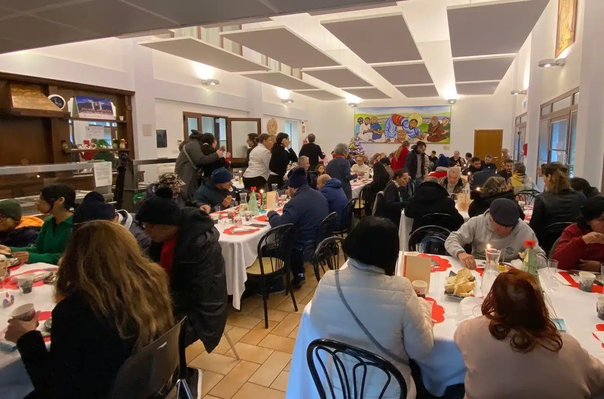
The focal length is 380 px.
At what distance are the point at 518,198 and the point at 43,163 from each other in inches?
267

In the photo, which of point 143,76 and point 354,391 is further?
point 143,76

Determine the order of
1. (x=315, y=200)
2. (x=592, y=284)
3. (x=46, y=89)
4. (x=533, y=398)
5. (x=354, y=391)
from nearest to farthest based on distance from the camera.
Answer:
(x=533, y=398) < (x=354, y=391) < (x=592, y=284) < (x=315, y=200) < (x=46, y=89)

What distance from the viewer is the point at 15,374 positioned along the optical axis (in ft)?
4.91

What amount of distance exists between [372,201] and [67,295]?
5.32 meters

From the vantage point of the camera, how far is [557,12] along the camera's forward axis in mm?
6281

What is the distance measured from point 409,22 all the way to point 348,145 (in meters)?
5.96

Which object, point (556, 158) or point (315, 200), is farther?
point (556, 158)

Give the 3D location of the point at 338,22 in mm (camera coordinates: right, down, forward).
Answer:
(487, -2391, 5109)

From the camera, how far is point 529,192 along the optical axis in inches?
217

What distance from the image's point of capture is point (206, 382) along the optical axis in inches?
101

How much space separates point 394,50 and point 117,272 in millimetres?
6271

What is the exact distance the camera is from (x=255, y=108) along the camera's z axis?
36.2 ft

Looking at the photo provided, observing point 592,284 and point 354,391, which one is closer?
point 354,391

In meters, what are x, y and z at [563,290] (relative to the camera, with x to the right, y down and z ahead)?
(1.42, 0.49, 2.06)

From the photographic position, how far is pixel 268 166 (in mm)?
6406

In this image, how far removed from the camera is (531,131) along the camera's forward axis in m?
7.91

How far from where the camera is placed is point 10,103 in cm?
516

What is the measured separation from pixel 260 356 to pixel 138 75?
631 cm

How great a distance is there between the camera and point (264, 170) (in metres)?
6.49

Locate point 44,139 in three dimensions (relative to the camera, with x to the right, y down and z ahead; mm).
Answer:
(-3919, -910, 5773)

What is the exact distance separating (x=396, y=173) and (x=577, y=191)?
7.27ft

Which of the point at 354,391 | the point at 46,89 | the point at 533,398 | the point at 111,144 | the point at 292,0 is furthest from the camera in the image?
the point at 111,144
